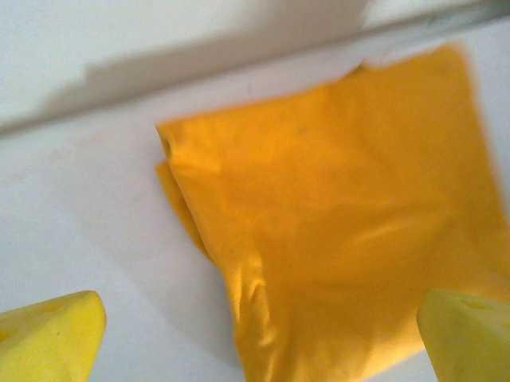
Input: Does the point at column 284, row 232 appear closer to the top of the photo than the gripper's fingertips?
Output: Yes
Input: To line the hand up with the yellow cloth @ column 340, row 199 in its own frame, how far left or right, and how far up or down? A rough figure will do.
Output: 6 cm to the right and 4 cm down
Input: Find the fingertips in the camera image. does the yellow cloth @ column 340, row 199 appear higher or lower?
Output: Higher
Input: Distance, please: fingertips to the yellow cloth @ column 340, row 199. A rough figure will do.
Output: About 16 cm
